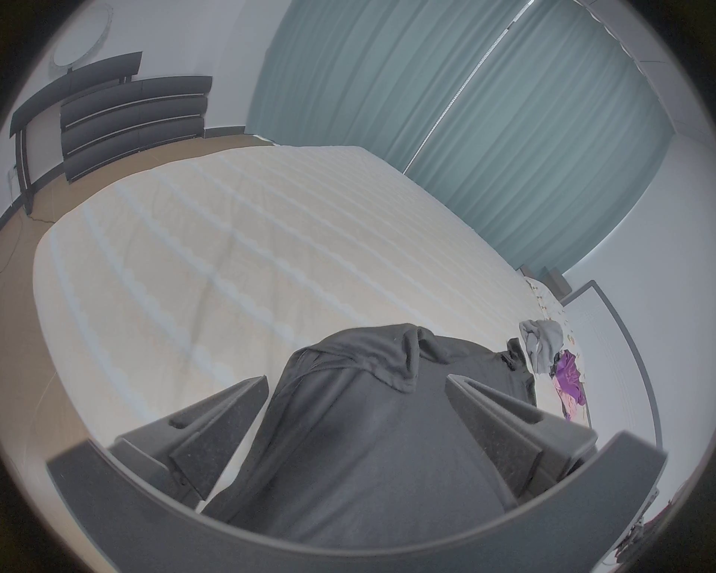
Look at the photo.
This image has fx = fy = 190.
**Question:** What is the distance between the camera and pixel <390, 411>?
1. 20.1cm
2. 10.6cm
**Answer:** 1. 20.1cm

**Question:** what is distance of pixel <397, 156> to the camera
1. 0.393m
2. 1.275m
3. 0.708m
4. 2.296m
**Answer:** 2. 1.275m

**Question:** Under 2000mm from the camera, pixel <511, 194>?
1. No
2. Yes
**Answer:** 2. Yes

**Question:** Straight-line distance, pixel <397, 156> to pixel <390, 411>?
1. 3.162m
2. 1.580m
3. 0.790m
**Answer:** 2. 1.580m

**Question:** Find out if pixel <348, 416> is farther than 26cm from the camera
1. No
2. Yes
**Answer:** 1. No

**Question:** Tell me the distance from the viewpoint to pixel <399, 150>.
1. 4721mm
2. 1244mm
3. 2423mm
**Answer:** 2. 1244mm

